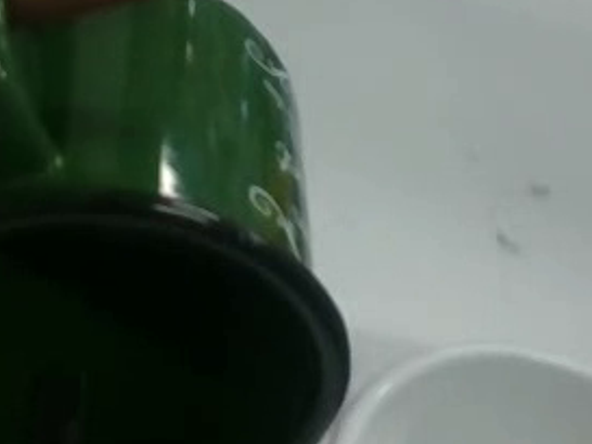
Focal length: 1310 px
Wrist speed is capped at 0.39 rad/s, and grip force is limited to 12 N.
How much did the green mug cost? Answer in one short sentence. I can't tell the mug's price from the photo.
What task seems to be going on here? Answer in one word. Pouring
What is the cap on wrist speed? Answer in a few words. 0.39 rad/s
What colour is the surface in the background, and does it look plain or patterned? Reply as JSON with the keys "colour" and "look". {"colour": "white", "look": "plain with a few dark marks"}
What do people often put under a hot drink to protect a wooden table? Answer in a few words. A coaster
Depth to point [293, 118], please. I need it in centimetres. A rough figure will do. 27cm
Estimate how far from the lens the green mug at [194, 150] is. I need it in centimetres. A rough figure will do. 22cm
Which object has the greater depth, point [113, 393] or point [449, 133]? point [449, 133]
